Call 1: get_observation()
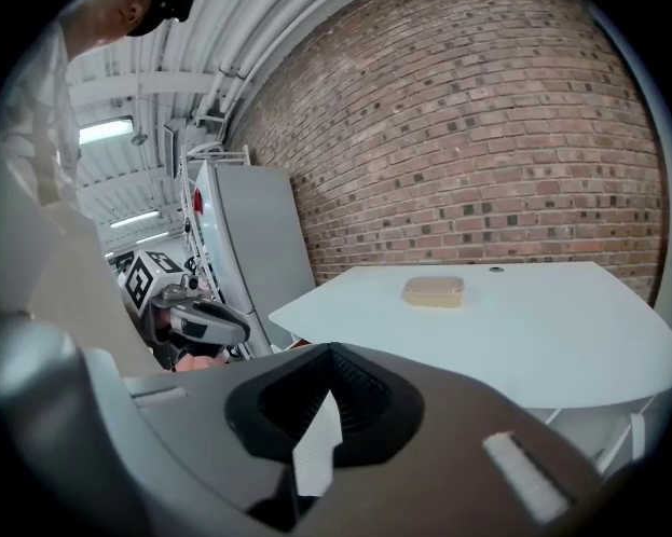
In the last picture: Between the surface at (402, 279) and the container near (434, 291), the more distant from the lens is the surface at (402, 279).
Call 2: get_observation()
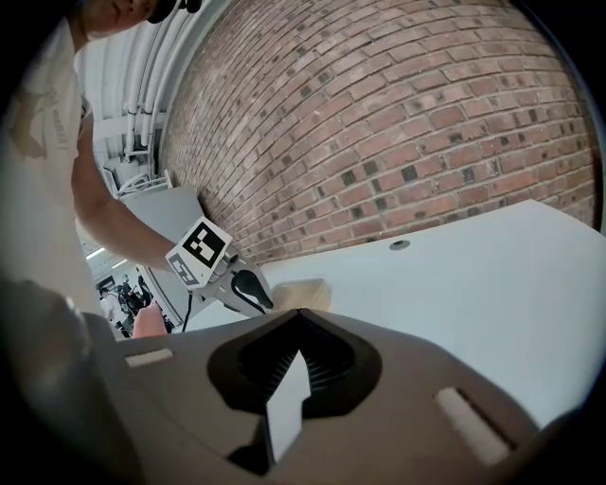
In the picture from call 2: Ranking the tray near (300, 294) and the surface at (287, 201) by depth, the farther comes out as the surface at (287, 201).
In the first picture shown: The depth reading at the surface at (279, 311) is 0.614 m.
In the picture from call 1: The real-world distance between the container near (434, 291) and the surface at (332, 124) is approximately 1.001 m.
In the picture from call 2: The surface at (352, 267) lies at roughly 0.376 m from the camera.
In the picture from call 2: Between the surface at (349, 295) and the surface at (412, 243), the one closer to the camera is the surface at (349, 295).
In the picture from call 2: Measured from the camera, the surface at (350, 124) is 0.355 m away.
